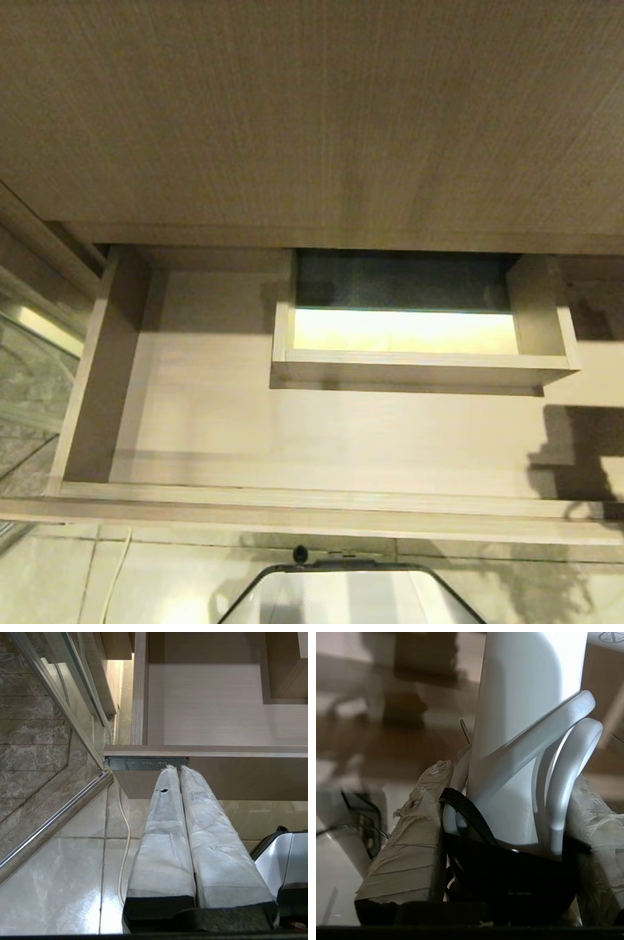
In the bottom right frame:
Query: If I'm looking through this camera, how far away is the spot at (440, 673) in inches? A rough figure will do.
Result: roughly 15 in
Query: If I'm looking through this camera, how far away is the spot at (402, 654) in inches? A rough figure will do.
Result: roughly 15 in
Query: If I'm looking through this camera, how far away is the spot at (612, 696) in inches? A rough figure will do.
Result: roughly 19 in
Query: If I'm looking through this camera, how far away is the spot at (475, 674) in inches? A rough figure will do.
Result: roughly 16 in
Query: If I'm looking through this camera, how far away is the spot at (476, 669) in inches? A rough figure will do.
Result: roughly 16 in
